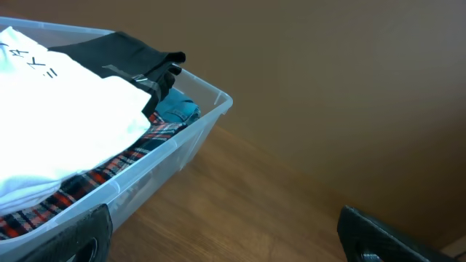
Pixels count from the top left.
- gap fingertips the plaid cloth located at column 20, row 222: 181mm
- gap fingertips the black garment located at column 113, row 54: 335mm
- fingertips to the white garment located at column 73, row 120: 187mm
